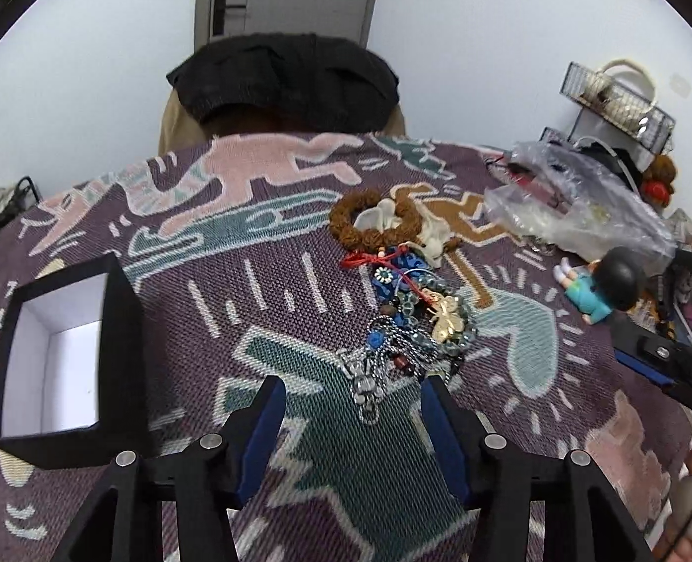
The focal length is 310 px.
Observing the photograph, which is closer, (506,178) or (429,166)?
(429,166)

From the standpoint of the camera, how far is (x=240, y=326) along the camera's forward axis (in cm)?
19.8

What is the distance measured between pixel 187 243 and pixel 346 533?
0.253 m

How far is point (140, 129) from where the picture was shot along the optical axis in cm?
113.8

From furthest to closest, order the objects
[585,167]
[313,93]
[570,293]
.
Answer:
[313,93] > [585,167] > [570,293]

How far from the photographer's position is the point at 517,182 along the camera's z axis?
433 millimetres

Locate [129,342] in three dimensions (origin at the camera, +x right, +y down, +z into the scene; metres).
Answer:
(-0.132, 0.035, 0.149)

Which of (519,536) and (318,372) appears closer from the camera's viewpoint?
(519,536)

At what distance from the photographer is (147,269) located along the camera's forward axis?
0.222 m

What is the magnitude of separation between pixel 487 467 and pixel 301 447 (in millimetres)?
117

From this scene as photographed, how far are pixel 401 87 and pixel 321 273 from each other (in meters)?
1.334

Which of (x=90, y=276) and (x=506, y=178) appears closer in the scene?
(x=90, y=276)

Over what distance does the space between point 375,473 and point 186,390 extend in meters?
0.124

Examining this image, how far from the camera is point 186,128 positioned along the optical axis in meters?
0.441

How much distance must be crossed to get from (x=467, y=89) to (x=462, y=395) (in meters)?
1.098

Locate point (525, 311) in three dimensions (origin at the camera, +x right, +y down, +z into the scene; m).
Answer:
(0.163, 0.025, 0.243)

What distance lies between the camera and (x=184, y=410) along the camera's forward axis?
0.502 ft

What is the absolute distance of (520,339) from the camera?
220 millimetres

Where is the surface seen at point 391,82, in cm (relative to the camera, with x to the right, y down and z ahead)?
(9.8, -44.5, 57.3)

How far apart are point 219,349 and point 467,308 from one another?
0.186 m

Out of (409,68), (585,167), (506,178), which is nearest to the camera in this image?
(585,167)

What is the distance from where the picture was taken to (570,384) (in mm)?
193

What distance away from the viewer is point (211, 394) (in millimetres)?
163
